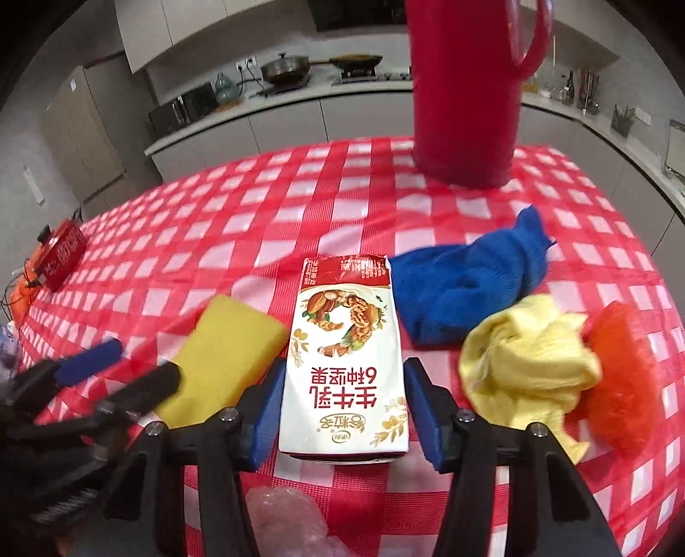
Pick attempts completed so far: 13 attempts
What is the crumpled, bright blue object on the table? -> A blue cloth.
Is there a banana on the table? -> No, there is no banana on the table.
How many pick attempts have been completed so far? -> 13 attempts
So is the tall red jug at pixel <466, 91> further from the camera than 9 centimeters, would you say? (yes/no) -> yes
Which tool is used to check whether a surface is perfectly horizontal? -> A spirit level.
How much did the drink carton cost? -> The photo doesn't show its price, so I can't tell.
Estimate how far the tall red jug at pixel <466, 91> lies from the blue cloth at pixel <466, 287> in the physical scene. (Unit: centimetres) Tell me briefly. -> Roughly 19.5 centimeters.
